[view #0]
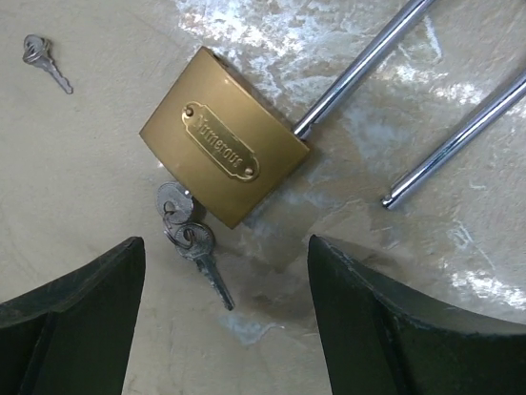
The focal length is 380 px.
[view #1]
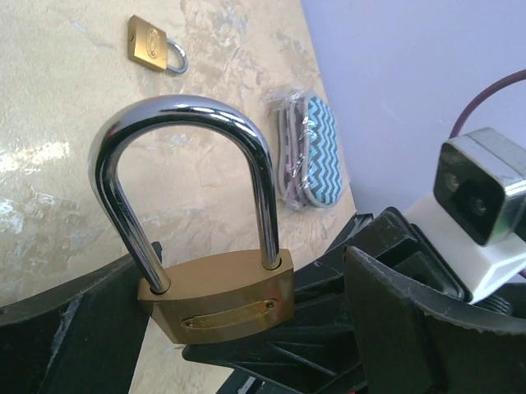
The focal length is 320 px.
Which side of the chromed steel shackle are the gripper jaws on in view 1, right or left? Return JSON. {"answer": "right"}
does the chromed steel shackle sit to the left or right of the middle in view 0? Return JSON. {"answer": "right"}
